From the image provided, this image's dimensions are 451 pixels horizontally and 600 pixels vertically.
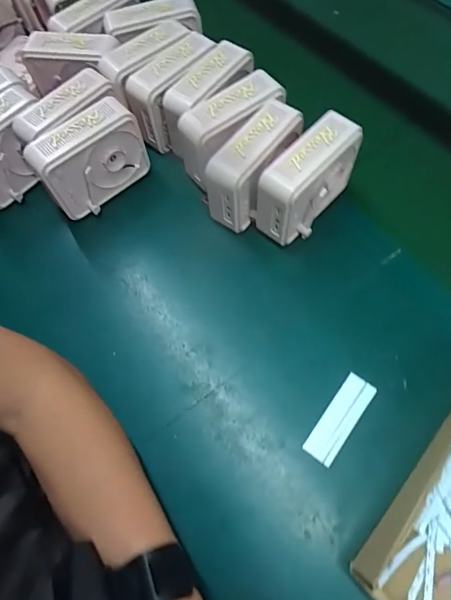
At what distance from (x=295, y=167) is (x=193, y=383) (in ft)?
0.79

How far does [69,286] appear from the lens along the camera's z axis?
470 mm

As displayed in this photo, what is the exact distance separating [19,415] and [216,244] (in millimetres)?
276

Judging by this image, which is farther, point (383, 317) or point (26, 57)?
point (26, 57)

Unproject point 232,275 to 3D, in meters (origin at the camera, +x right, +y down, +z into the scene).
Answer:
(0.008, -0.029, 0.459)

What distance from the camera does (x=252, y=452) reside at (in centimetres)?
37.5

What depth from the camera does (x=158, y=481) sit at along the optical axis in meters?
0.37

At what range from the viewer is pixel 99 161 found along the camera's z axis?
0.46 metres

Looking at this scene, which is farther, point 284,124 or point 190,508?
point 284,124

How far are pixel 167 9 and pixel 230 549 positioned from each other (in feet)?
2.05

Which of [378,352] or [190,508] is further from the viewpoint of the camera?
[378,352]

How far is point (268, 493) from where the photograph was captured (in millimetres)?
359

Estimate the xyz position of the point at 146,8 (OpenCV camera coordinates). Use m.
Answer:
(-0.104, -0.384, 0.520)

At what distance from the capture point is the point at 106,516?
11.26 inches

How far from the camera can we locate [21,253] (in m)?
0.49

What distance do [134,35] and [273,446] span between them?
511 millimetres

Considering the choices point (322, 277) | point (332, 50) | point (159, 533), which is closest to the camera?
point (159, 533)

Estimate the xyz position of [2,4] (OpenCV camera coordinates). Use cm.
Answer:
(-33.6, -44.6, 59.6)

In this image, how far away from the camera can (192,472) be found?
370 millimetres

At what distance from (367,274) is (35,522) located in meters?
0.39

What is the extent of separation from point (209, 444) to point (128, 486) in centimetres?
10.3

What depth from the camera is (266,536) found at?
1.132ft

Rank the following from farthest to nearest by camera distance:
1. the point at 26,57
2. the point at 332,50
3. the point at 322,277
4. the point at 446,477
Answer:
the point at 332,50 → the point at 26,57 → the point at 322,277 → the point at 446,477
